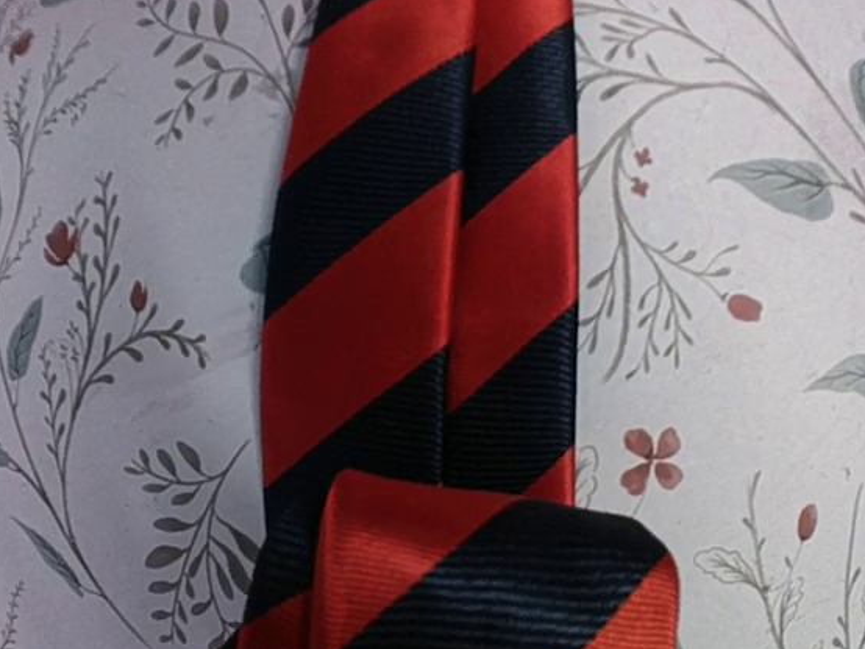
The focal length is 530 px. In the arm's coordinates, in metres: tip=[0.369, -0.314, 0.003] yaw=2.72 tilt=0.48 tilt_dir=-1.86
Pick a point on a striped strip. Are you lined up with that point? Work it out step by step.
Striped strip: pixel (508, 610)
Spot straight below the gripper: (442, 599)
Error right in the picture ~ 0.011 m
Error up in the picture ~ 0.020 m, after correcting for the viewing angle (in raw pixels, the point is below the landing spot)
Picture right, in the arm's axes = (cos(yaw), sin(yaw)) = (cos(2.72), sin(2.72)) = (-0.912, 0.409)
Picture up, in the arm's axes = (-sin(yaw), cos(yaw)) = (-0.409, -0.912)
Move = error right * picture right + error up * picture up = 0.011 * (-0.912, 0.409) + 0.020 * (-0.409, -0.912) = (-0.018, -0.014) m
New position = tip + move = (0.369, -0.314) + (-0.018, -0.014) = (0.351, -0.328) m
Distance to move = sqrt((-0.018)**2 + (-0.014)**2) = 0.023 m
Lined up (within 0.02 m)? 0.023 >= 0.02, so no
